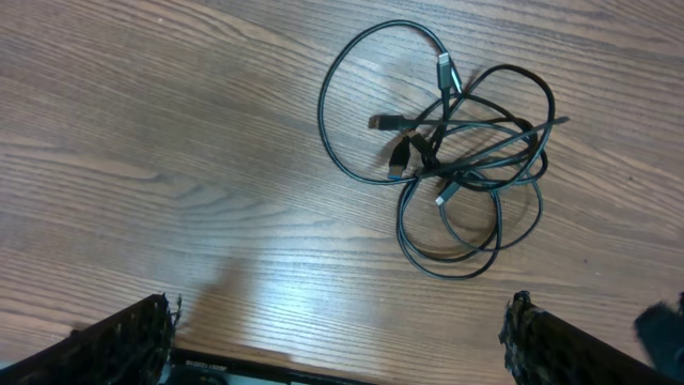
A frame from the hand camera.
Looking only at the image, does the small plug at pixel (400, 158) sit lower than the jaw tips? No.
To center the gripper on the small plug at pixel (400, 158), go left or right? Looks like right.
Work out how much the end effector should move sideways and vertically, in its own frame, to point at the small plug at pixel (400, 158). You'd move 55 millimetres right and 46 millimetres down.
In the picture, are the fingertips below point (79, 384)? No.
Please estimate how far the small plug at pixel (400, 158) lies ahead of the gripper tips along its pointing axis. Roughly 244 millimetres ahead of the tips.
